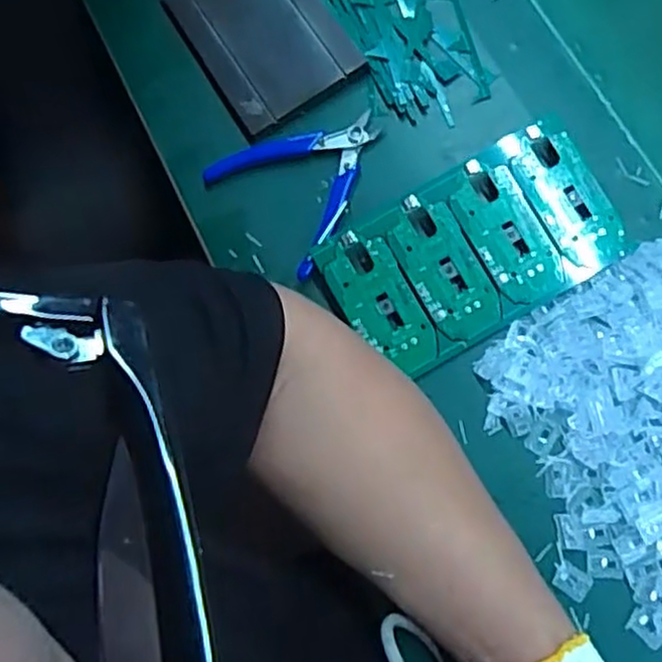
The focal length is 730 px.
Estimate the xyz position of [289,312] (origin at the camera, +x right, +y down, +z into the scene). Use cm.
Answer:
(-2.1, -1.0, 39.0)

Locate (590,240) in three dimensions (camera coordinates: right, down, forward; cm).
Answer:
(17.0, -5.9, 46.4)

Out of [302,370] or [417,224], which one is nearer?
[302,370]

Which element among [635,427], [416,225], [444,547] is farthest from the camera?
[416,225]

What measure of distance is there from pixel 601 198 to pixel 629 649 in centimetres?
27.5

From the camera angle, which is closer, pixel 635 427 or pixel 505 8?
pixel 635 427

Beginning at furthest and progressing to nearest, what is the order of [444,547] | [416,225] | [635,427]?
[416,225] > [635,427] > [444,547]

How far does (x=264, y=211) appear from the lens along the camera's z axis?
507mm

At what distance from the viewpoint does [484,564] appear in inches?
15.06

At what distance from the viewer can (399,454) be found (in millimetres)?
386

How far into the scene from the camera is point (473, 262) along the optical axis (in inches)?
18.35

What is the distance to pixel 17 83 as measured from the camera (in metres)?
0.490

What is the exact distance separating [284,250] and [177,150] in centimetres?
10.3

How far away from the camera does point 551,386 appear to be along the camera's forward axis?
447 millimetres

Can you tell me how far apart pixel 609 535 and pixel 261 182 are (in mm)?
322

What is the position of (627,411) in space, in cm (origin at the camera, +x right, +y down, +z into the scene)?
(18.0, 4.9, 43.3)

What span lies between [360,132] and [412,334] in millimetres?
148

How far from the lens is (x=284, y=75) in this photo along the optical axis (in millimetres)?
509

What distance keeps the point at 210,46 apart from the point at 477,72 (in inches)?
7.57

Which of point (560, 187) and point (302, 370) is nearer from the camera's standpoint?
point (302, 370)

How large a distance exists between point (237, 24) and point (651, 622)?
0.474 m

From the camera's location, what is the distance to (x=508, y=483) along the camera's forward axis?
0.451m

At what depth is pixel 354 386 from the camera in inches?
15.41
